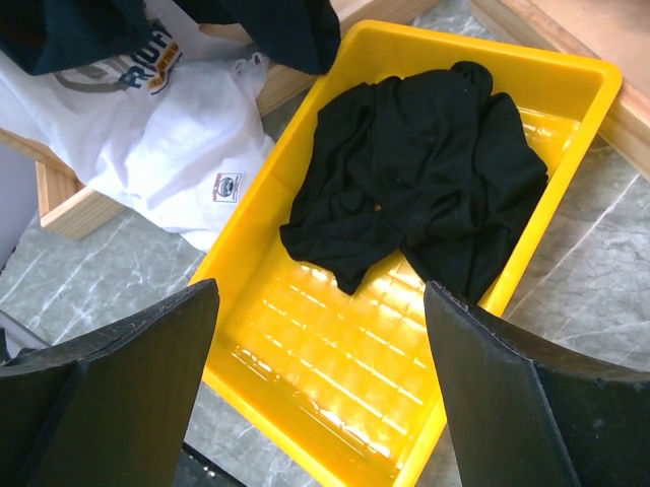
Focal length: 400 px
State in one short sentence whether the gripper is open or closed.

The gripper is open.

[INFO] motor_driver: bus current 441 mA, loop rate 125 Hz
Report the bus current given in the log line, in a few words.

441 mA

Estimate the distance between the camera and point (153, 375). (Unit: inches) Return JSON.

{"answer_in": 3.8}

Please report the distance between the lens and the yellow tray near (335, 391). (Unit: inches) Return JSON.

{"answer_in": 13.7}

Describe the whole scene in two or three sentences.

A yellow plastic tray with a crumpled black garment in it sits on a grey marble-patterned surface. To the upper left, a white garment with a printed logo and a dark garment are draped over a light wooden frame, and more wooden edges show at the upper right. Two dark gripper jaws reach in from the bottom of the view.

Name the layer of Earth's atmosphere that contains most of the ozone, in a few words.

The stratosphere

What's the length of the vector from point (345, 24) to the yellow tray near (335, 391) in inches? Return JSON.

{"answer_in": 14.7}

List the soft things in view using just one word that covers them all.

Clothes

Is the distance from the camera to point (569, 96) greater than the distance to point (345, 24)? Return JSON.

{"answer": false}

